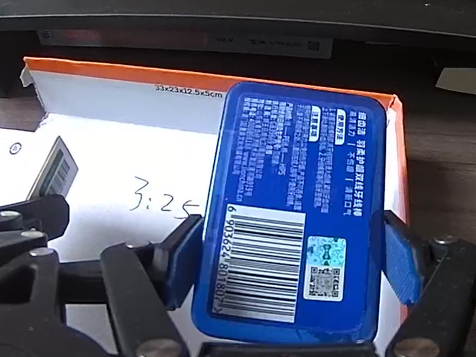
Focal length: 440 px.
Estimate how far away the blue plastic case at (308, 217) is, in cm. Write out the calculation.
Actual size ≈ 5.2 cm
Edges: (207, 207), (384, 225)
Apparent size = √((384 − 207)² + (225 − 207)²) = 178 px
Distance = focal length × actual size / apparent size = 440 × 5.2 / 178 = 12.9 cm
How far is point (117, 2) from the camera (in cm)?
24.0
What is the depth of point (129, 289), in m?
0.07
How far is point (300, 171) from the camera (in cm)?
13.1
